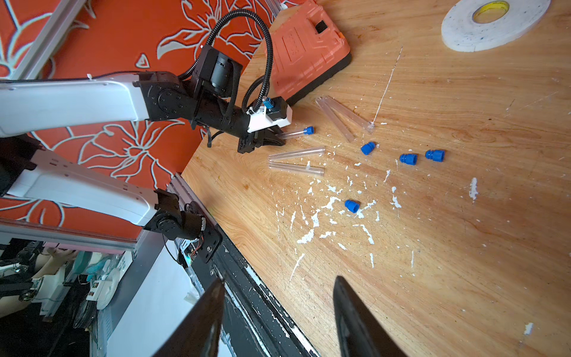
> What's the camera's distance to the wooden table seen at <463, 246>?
Depth: 24.6 centimeters.
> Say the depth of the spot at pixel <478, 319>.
Close to 21.8 centimeters.
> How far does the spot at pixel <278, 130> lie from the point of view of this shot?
The camera is 49.7 centimeters from the spot at pixel <278, 130>.
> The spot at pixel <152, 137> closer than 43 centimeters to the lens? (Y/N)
N
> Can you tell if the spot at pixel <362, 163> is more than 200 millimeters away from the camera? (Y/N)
Y
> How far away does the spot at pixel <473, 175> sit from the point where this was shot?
That's 26.6 centimeters.
